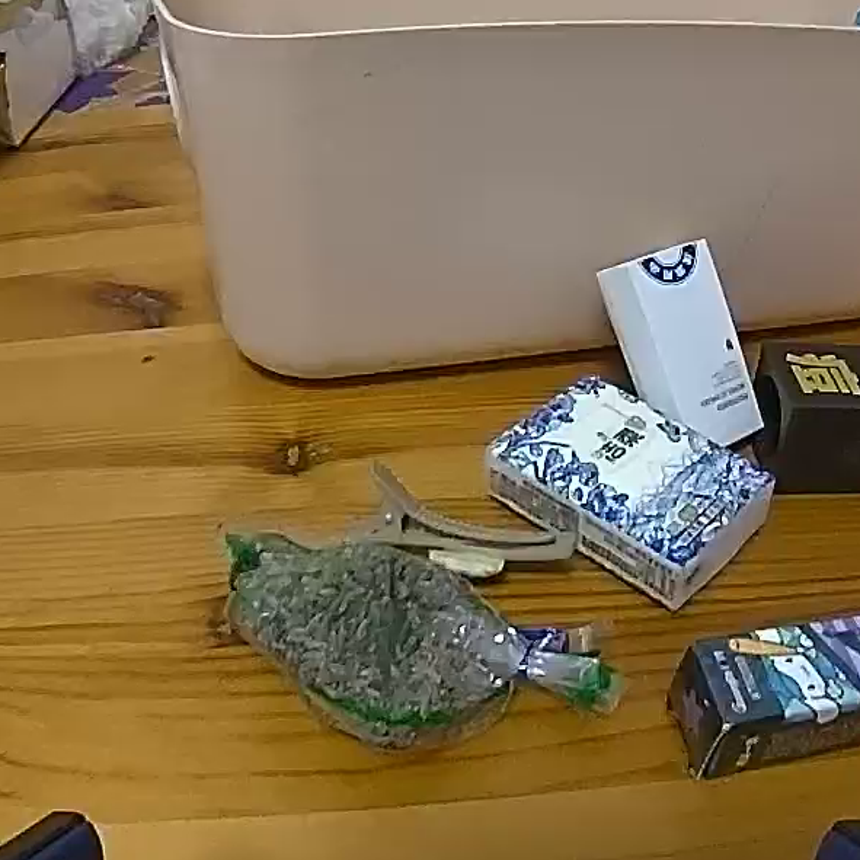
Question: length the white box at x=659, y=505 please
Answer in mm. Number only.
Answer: 67

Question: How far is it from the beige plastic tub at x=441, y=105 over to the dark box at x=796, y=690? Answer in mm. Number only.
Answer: 170

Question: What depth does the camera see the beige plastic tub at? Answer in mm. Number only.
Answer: 263

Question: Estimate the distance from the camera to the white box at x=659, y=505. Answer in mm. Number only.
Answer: 272

